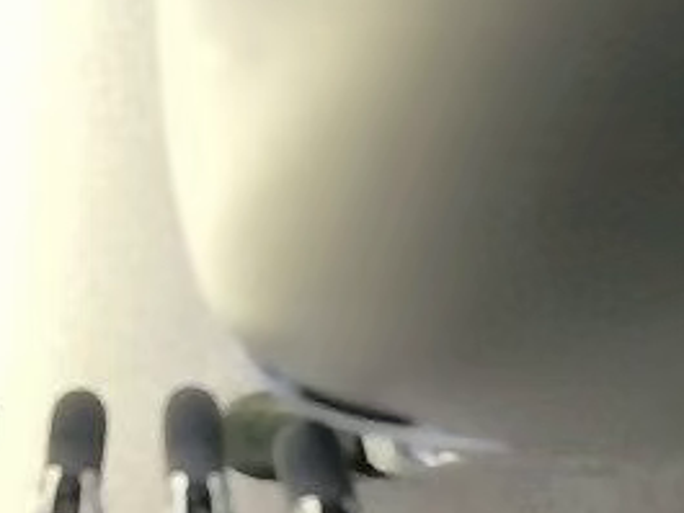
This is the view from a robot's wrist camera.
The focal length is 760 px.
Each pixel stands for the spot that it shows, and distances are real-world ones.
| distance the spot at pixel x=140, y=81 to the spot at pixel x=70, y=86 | 5.9 cm. |
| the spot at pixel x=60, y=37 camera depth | 63.6 cm. |
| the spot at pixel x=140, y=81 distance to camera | 64.8 cm. |
